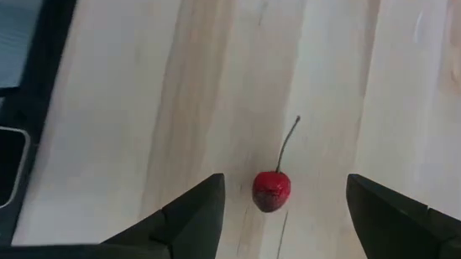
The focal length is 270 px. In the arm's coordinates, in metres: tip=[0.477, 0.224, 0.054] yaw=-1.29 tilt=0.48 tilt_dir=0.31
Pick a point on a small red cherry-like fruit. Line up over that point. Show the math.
Small red cherry-like fruit: at (271, 187)
Where the gripper would land: (287, 181)
Error right in the picture ≈ -0.009 m
Error up in the picture ≈ -0.003 m
Picture right, in the arm's axes = (cos(yaw), sin(yaw)) = (cos(-1.29), sin(-1.29)) = (0.277, -0.961)
Picture up, in the arm's axes = (-sin(yaw), cos(yaw)) = (0.961, 0.277)
Move = error right · picture right + error up · picture up = -0.009 · (0.277, -0.961) + (-0.003) · (0.961, 0.277) = (-0.005, 0.008) m
Target = tip + move = (0.477, 0.224) + (-0.005, 0.008) = (0.472, 0.232) m
Length of the move = √((-0.005)² + 0.008²) = 0.009 m
Lined up before moving (within 0.02 m)? 0.009 < 0.02, so yes
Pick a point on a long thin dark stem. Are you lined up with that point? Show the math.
Long thin dark stem: at (297, 119)
Where the gripper would land: (287, 181)
Error right in the picture ≈ 0.008 m
Error up in the picture ≈ 0.037 m
Picture right, in the arm's axes = (cos(yaw), sin(yaw)) = (cos(-1.29), sin(-1.29)) = (0.277, -0.961)
Picture up, in the arm's axes = (-sin(yaw), cos(yaw)) = (0.961, 0.277)
Move = error right · picture right + error up · picture up = 0.008 · (0.277, -0.961) + 0.037 · (0.961, 0.277) = (0.038, 0.003) m
Target = tip + move = (0.477, 0.224) + (0.038, 0.003) = (0.515, 0.227) m
Length of the move = √(0.038² + 0.003²) = 0.038 m
Lined up (within 0.02 m)? 0.038 ≥ 0.02, so no
